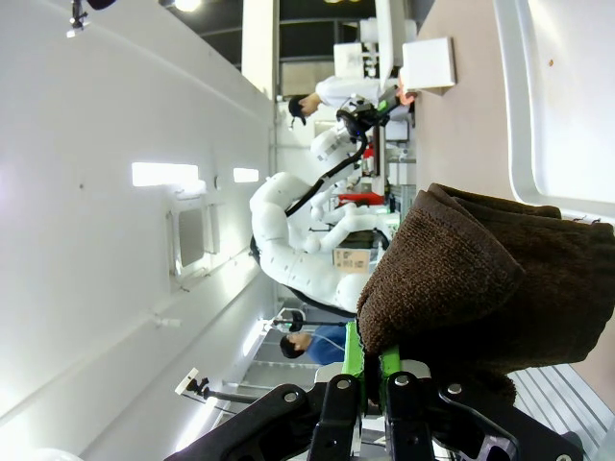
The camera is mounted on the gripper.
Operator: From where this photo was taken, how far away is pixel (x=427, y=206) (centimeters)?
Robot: About 11.8 cm.
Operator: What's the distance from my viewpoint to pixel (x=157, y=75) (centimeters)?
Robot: I'd say 250.4 cm.
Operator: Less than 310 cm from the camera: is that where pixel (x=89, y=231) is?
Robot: yes
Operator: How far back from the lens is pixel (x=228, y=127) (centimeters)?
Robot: 410.7 cm, roughly.
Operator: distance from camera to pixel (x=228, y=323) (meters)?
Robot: The depth is 4.116 m.
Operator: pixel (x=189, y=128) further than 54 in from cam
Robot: yes
